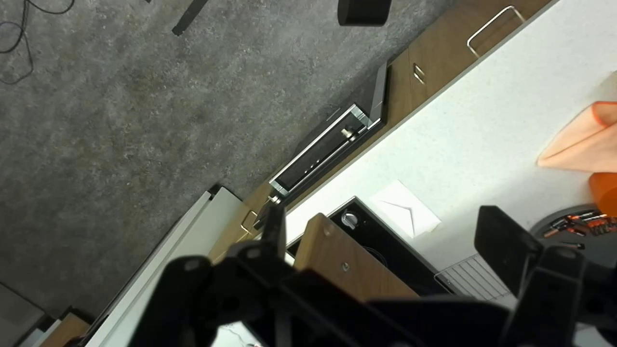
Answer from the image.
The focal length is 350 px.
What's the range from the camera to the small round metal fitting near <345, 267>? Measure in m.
Roughly 0.276 m.
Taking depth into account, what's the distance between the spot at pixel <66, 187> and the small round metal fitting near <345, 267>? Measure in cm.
Approximately 294.6 cm.
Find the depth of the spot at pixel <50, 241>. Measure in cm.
299.8 cm.
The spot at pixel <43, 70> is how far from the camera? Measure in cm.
Close to 210.9 cm.
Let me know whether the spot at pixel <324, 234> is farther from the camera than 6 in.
Yes.
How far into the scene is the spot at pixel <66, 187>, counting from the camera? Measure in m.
The camera is 2.596 m from the spot at pixel <66, 187>.
